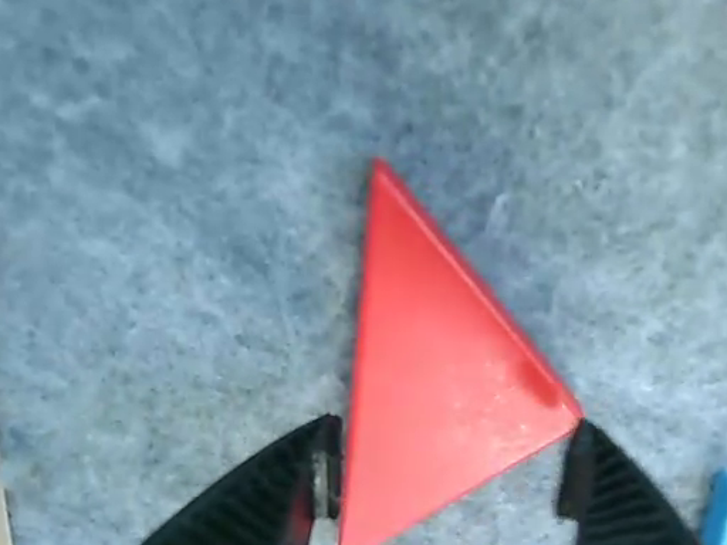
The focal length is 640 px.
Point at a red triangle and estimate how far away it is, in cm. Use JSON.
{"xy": [456, 400], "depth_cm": 13.4}
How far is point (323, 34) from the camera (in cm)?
11.2
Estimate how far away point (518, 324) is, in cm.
13.5
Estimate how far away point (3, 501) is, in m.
0.161
